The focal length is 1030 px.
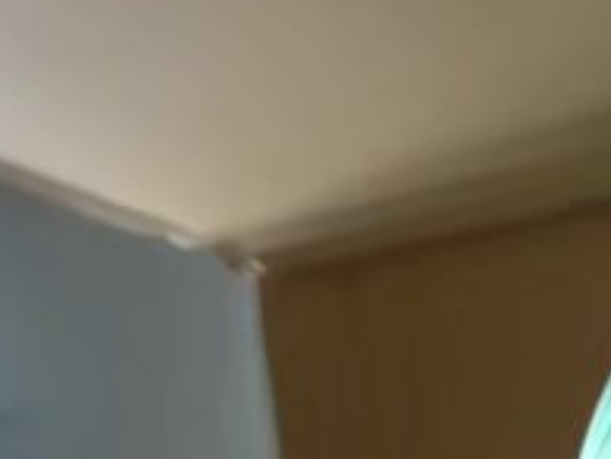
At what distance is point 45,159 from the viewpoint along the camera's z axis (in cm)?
103.7

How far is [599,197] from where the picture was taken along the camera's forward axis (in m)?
1.216

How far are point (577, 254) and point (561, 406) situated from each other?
18.5 cm

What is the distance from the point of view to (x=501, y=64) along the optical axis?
3.105ft

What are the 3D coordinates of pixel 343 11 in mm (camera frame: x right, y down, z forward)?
(33, -172, 832)

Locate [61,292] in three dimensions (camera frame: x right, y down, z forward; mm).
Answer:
(-579, 161, 2768)

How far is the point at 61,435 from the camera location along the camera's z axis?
268.5 centimetres

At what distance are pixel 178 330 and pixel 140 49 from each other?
6.251 ft

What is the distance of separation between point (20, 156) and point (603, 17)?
54.1cm

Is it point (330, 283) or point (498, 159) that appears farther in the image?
point (330, 283)

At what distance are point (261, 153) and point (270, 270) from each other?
0.289 meters

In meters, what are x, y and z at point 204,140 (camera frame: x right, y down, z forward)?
(-0.089, -0.084, 1.037)

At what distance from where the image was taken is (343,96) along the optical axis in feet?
3.200

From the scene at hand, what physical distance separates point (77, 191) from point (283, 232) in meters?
0.273

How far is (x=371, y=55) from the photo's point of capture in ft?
2.968

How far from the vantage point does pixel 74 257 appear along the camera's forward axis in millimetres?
2791

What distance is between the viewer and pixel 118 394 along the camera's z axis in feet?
8.833

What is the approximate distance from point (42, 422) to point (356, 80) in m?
1.970

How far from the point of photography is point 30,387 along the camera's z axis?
2.719m
